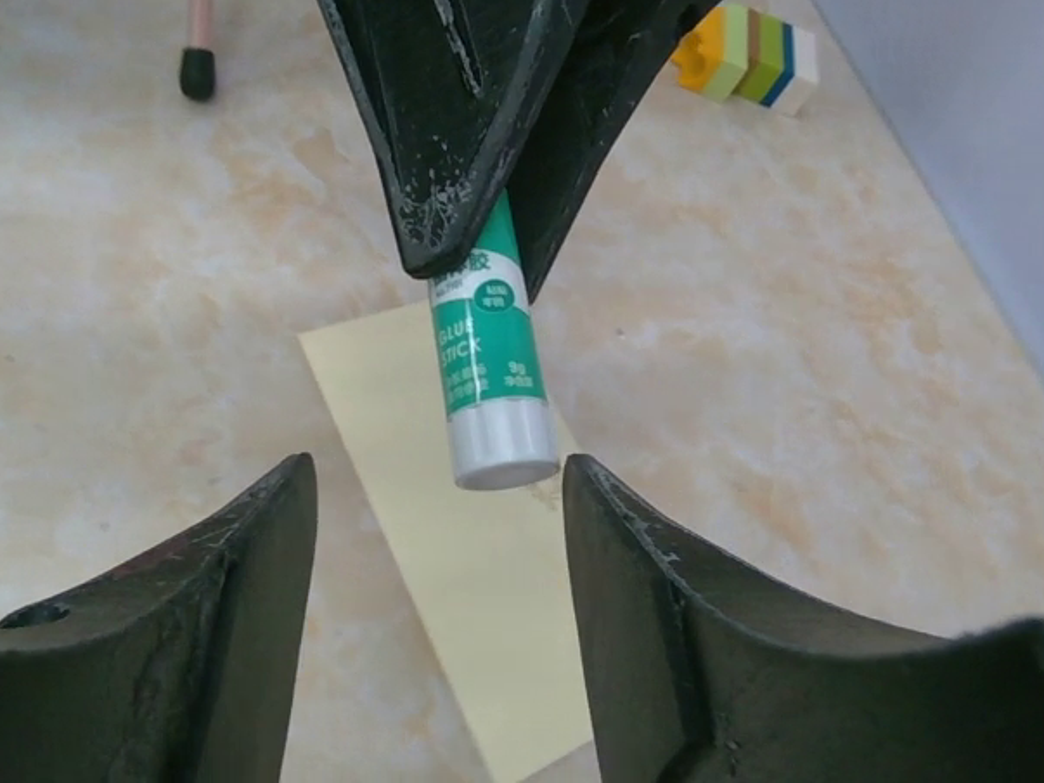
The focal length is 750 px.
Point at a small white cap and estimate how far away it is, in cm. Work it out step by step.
Pixel: (504, 435)
Edges: (450, 450), (555, 437)
Size in the image = √((555 − 450)² + (450 − 437)²) = 106 px
Real size ≈ 1.9 cm
Depth = focal length × real size / size in the image = 750 × 1.9 / 106 = 13.4 cm
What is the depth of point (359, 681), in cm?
29.8
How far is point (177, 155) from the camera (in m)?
0.40
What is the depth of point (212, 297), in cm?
36.6
